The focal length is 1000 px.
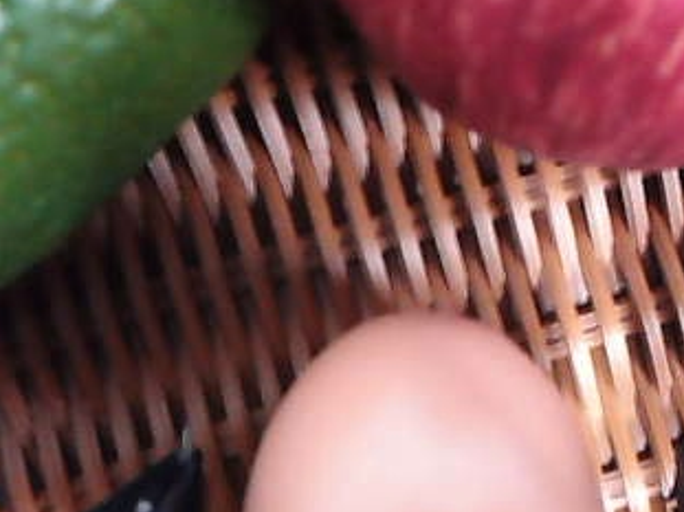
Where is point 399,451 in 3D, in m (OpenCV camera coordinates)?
(0.006, 0.021, 0.106)

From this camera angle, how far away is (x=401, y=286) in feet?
0.458

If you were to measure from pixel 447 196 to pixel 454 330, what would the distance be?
29 mm

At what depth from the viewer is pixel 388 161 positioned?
0.136 metres

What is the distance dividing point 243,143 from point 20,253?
0.038 meters

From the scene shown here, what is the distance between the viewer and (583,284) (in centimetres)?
13.7

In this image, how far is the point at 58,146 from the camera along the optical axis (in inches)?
3.83

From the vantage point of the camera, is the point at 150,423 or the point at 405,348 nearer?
the point at 405,348

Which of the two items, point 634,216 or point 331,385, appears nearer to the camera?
point 331,385

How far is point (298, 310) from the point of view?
0.456 feet

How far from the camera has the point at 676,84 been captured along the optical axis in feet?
0.245

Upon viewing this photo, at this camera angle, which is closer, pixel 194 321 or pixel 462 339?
pixel 462 339

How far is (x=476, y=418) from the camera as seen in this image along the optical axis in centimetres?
10.7

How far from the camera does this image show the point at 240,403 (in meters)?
0.141

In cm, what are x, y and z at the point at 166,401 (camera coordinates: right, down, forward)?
(-2.4, 2.0, 14.1)

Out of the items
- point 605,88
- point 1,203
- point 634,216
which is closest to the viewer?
point 605,88

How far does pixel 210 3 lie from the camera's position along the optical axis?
9.8cm

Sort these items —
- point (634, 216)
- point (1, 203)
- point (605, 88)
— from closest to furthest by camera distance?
1. point (605, 88)
2. point (1, 203)
3. point (634, 216)

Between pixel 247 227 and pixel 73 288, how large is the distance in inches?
0.98

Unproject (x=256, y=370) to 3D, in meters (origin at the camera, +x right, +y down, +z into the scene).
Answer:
(-0.012, 0.016, 0.140)

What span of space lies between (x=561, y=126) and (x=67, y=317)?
3.20 inches

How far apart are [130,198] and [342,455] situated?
0.051m
